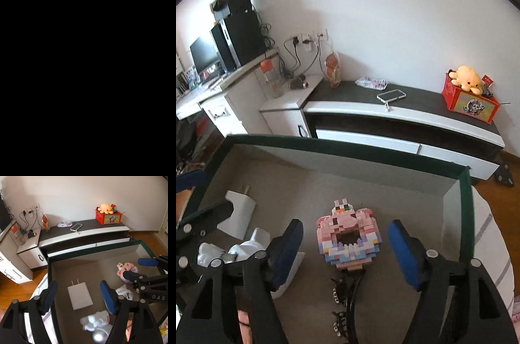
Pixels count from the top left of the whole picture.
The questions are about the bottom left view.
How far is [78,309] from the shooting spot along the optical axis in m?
0.14

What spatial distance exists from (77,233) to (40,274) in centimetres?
74.1

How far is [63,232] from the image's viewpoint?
33.68 inches

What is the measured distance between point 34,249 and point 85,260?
0.74 metres

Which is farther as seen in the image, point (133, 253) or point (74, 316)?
point (133, 253)

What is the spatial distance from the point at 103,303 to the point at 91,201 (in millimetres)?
1115

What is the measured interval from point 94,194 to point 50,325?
1.21 metres

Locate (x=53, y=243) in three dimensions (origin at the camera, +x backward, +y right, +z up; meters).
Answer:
(-0.763, -0.311, 0.175)

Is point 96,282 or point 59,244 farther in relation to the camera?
point 59,244

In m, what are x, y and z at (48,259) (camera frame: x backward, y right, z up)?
(-0.159, -0.075, 0.001)

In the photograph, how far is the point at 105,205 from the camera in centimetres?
79.6

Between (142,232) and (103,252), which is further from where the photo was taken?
(142,232)

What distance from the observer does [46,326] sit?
0.374ft

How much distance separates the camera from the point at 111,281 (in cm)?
18.2

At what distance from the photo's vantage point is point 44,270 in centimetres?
102.2

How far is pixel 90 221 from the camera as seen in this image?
3.322 ft

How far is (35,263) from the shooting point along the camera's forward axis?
876mm

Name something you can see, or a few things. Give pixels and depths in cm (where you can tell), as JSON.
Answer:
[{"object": "low cabinet", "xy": [86, 232], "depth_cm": 83.8}, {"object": "red crate", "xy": [108, 217], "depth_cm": 88.3}, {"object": "silver ball", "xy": [99, 336]}, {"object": "white charger", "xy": [80, 295], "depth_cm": 14.3}, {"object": "open green-rimmed box", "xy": [107, 248], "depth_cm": 19.0}, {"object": "phone", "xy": [76, 226], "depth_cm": 91.4}]
